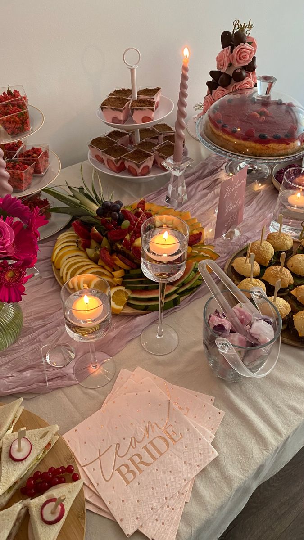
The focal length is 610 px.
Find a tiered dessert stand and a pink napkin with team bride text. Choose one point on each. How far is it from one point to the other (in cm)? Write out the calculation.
Tiered dessert stand: at (135, 127), depth ≈ 138.4 cm
Pink napkin with team bride text: at (139, 453), depth ≈ 94.6 cm
Offset across the image ≈ 60.4 cm
Depth offset = 138.4 − 94.6 = 43.8 cm
Distance = √(offset across the image² + depth offset²) = √(60.4² + 43.8²) = 74.6 cm
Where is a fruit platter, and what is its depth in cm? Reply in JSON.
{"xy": [123, 253], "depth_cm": 118.9}
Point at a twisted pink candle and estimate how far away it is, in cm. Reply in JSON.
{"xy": [182, 110], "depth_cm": 130.0}
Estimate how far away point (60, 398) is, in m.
1.02
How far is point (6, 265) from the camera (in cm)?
95.0
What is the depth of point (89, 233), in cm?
124.0
